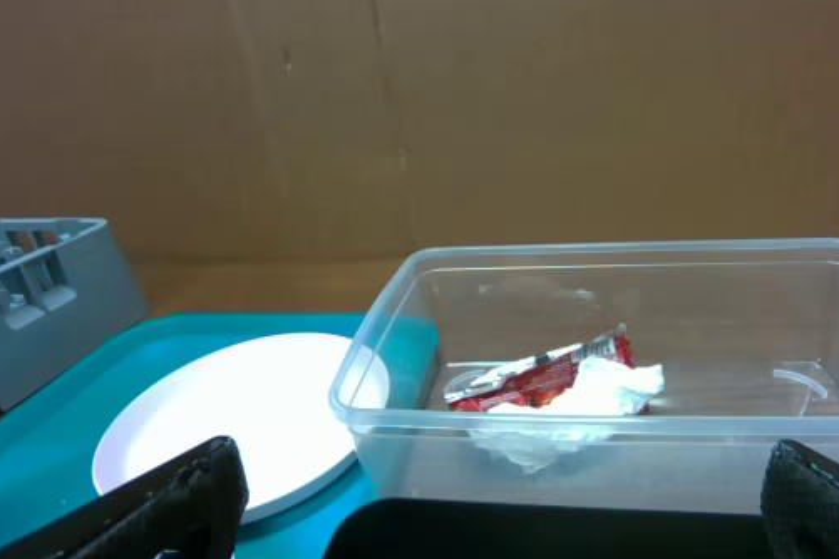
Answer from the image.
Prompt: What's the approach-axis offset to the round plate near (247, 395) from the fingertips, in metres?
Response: About 0.260 metres

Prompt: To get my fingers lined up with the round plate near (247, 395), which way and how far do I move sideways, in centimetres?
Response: 19.4 centimetres to the left

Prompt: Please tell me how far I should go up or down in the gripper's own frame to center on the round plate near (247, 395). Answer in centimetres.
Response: 18.7 centimetres down

